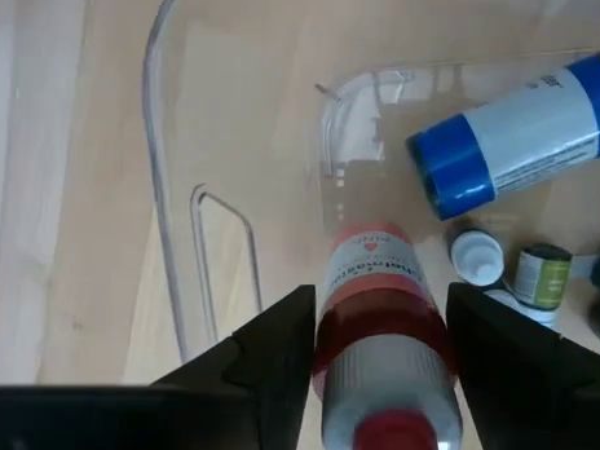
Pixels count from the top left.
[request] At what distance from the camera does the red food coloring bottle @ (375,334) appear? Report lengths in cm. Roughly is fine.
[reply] 9 cm or so.
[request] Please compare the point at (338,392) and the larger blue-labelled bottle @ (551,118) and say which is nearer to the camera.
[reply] The point at (338,392), it seems.
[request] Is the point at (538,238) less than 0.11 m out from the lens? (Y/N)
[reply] N
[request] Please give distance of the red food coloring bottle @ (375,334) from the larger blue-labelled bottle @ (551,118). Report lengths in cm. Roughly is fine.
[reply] I get 10 cm.
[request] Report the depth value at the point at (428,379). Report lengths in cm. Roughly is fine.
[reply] About 8 cm.
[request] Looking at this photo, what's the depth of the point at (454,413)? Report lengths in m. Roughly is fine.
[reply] It's about 0.07 m away.
